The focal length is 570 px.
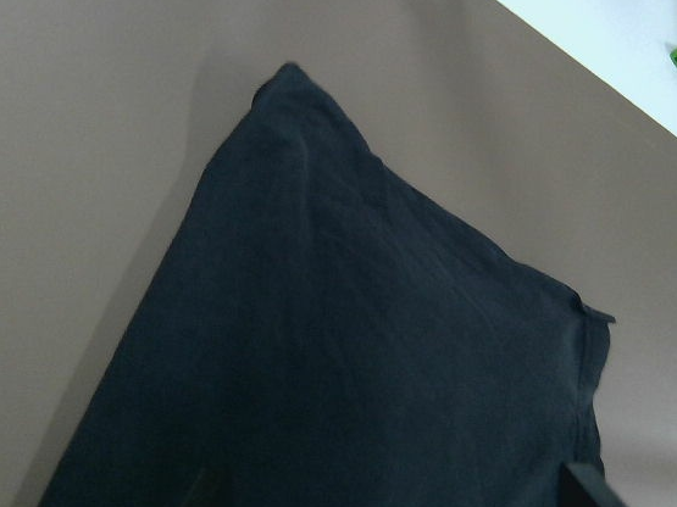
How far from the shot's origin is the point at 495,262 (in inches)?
14.69

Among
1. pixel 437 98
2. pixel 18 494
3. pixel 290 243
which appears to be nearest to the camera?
pixel 18 494

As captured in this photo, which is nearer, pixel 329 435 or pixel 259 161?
pixel 329 435

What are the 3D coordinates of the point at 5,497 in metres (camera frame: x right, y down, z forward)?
(-0.125, 0.092, 0.211)

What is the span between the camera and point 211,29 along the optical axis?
13.79 inches

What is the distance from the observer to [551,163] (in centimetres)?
44.8

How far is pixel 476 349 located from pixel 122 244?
20.3 cm

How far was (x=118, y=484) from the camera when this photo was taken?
224mm

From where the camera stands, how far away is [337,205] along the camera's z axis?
1.079ft

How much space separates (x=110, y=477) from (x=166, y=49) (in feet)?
0.77

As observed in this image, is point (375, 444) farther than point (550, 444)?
No

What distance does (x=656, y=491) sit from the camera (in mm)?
359

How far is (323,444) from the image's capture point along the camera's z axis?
0.891 feet

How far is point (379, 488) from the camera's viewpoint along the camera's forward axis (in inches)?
10.88

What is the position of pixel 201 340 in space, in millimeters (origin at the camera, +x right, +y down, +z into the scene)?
(-63, 40, 261)

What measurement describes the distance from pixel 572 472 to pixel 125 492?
0.571 feet

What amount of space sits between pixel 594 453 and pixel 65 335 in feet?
1.02

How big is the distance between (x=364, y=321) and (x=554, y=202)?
212 millimetres

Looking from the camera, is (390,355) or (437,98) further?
(437,98)

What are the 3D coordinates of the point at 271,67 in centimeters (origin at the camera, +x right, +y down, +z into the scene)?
(-4.2, -11.6, 36.0)

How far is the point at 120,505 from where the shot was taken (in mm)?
221

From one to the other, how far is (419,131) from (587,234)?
0.525 ft

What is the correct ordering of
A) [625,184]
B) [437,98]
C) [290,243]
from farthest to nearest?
[625,184] → [437,98] → [290,243]
